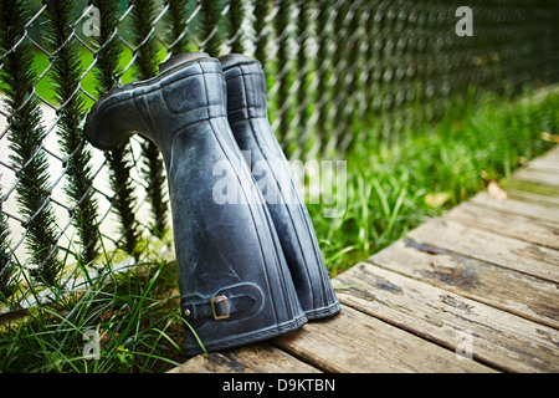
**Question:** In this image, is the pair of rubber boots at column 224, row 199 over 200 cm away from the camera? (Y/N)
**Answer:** N

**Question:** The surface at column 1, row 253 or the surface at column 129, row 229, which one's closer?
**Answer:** the surface at column 1, row 253

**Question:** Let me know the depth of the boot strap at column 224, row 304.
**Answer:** 78.1 cm

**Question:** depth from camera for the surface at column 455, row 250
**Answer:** 107.9 cm

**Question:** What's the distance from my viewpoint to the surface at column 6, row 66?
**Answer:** 84.8 cm

